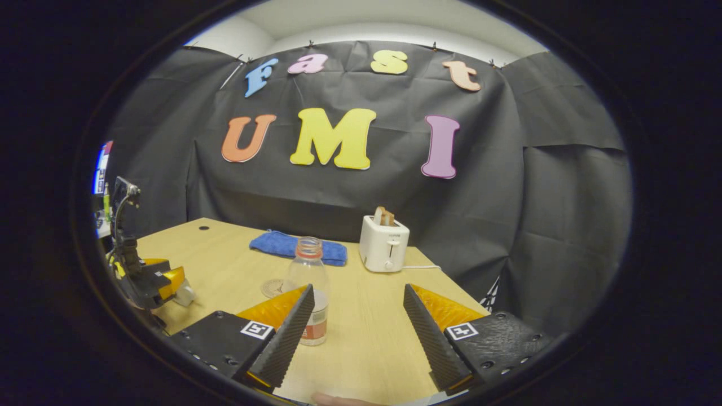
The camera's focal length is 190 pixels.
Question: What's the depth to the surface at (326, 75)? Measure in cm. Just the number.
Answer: 69.8

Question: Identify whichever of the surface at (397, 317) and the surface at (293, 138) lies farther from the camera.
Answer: surface at (293, 138)

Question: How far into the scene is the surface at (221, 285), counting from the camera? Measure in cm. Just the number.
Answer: 30.7

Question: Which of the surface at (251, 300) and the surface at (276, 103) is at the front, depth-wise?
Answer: surface at (251, 300)

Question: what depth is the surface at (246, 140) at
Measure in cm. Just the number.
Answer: 76.5

